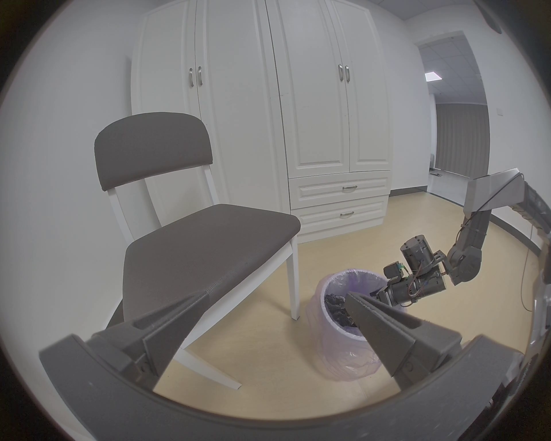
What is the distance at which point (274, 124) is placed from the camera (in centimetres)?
66.8

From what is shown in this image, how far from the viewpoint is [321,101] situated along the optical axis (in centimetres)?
64.5

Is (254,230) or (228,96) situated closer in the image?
(254,230)

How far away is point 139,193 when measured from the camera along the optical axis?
0.790m

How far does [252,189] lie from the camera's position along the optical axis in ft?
2.598

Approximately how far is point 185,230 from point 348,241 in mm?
959

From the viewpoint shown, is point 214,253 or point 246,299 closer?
point 214,253

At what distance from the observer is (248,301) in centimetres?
63.6

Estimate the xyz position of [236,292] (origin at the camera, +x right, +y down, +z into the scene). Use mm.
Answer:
(-69, 124, 239)

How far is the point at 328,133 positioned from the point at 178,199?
90.9cm

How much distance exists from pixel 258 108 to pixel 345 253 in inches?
36.87

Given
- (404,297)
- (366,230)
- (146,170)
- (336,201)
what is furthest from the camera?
(366,230)

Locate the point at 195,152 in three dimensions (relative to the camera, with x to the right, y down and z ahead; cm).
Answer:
(-27.8, -23.8, 45.3)

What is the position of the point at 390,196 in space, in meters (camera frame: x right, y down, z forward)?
(1.525, -0.330, 1.654)

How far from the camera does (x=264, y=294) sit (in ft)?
2.179

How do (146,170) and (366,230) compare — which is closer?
(146,170)

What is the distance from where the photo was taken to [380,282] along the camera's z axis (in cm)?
36.7

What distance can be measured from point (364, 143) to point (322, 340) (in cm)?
101.7

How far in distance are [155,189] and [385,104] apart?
1.520m

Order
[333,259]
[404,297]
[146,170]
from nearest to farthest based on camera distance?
[404,297] < [146,170] < [333,259]

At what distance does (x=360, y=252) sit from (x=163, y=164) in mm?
1052

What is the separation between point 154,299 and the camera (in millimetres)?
156

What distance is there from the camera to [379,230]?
101.2cm
